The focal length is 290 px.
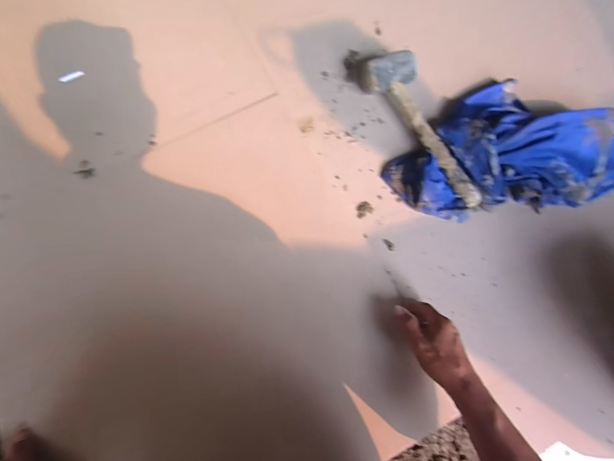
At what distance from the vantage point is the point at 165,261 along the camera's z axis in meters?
0.468

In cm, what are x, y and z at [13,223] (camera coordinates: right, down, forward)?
(-49.0, -1.2, 49.1)

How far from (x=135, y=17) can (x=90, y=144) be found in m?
0.291

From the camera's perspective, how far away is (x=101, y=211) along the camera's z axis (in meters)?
0.481

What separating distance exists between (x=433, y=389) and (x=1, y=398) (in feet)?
2.008

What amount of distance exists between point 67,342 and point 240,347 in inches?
9.92

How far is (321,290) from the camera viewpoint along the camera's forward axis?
483 millimetres

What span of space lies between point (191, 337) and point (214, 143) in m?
0.331

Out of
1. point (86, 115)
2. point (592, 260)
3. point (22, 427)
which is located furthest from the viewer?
point (86, 115)

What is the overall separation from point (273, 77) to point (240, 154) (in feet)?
0.571

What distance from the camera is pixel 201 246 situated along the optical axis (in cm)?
48.4

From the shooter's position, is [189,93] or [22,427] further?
[189,93]

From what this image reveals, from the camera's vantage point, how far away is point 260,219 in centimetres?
48.9

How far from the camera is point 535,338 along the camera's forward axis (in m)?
0.442

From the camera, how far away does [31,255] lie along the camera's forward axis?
462 mm

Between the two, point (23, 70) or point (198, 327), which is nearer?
point (198, 327)

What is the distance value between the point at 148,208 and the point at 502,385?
1.991 feet

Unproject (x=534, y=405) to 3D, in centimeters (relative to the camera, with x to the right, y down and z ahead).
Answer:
(32.6, 25.1, 42.1)

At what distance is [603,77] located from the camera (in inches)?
22.02

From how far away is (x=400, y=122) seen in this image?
0.526 meters

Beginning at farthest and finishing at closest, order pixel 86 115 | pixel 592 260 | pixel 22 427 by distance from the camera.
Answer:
1. pixel 86 115
2. pixel 592 260
3. pixel 22 427

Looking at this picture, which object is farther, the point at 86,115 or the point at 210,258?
the point at 86,115

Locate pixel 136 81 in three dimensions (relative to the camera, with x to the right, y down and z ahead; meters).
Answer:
(-0.321, -0.281, 0.555)
